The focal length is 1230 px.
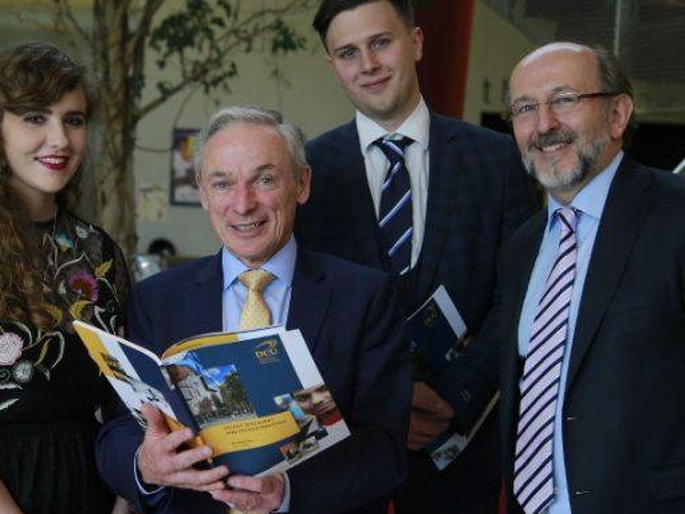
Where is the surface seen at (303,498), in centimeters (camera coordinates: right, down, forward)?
(-7, 43, 217)

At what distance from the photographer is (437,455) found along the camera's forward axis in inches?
115

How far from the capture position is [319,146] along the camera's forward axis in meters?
3.10

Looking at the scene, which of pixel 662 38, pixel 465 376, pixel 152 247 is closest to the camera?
pixel 465 376

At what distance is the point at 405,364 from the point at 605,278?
1.38ft

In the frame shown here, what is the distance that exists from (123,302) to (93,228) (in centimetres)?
17

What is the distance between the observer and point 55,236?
246 centimetres

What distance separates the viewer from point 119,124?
21.0 feet

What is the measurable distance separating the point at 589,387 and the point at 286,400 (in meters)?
0.69

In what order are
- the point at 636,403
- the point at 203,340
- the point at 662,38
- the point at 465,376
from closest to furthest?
the point at 203,340 → the point at 636,403 → the point at 465,376 → the point at 662,38

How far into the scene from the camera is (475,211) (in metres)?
3.00

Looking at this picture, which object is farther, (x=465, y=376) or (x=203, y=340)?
(x=465, y=376)

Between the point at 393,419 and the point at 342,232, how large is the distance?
79 cm

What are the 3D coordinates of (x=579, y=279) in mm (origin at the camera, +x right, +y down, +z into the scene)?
(475, 45, 2465)

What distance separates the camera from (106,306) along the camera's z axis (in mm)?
2470

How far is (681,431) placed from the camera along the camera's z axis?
2.31m

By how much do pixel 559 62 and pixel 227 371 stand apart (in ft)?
3.44

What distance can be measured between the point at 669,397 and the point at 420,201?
94 cm

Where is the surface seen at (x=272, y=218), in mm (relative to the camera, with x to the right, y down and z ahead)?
(-132, -73, 2318)

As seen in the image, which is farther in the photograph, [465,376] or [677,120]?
[677,120]

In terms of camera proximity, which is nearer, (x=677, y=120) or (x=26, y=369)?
(x=26, y=369)

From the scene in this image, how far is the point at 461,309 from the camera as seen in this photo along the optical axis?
299cm

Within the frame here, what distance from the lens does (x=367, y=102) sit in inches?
118
